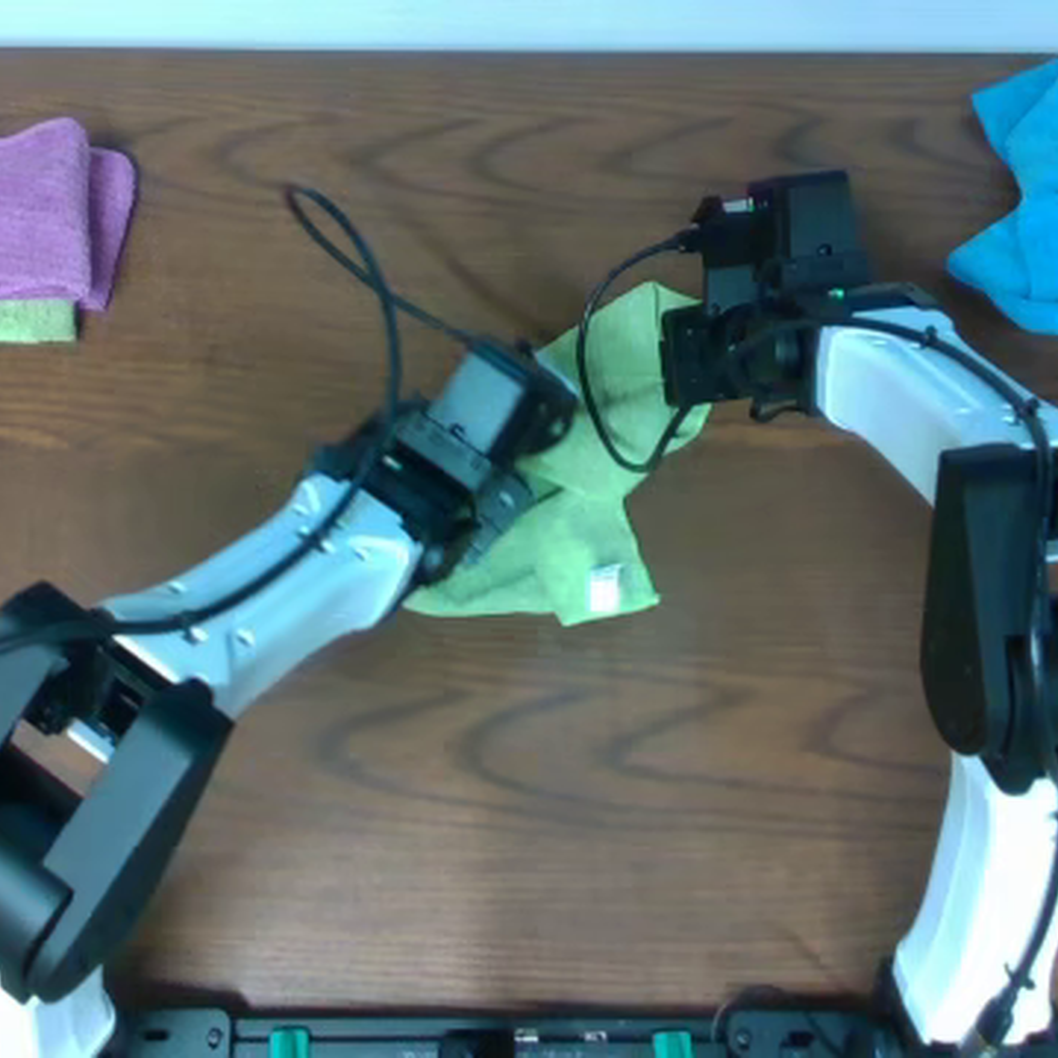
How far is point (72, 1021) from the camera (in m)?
0.630
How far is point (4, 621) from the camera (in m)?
0.466
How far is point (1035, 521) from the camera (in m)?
0.524
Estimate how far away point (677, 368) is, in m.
0.888
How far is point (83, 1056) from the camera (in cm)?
66.0
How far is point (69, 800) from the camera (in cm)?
49.2
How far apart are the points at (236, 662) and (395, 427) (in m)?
0.335
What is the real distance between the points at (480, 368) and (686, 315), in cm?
25.5
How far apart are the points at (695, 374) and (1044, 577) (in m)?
0.392
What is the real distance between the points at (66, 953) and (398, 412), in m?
0.427
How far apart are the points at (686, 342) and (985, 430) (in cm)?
34.1
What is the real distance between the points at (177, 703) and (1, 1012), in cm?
19.7
